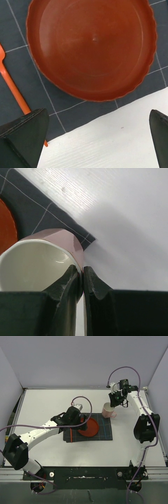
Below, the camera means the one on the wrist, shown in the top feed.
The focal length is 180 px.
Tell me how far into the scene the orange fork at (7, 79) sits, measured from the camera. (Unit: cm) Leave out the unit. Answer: 23
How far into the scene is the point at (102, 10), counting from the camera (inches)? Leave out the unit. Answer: 10
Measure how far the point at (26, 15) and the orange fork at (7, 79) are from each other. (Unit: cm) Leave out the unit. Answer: 8
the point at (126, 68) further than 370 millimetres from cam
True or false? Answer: false
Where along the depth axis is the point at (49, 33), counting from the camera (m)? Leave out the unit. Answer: 0.23
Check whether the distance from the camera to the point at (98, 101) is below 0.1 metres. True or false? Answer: false
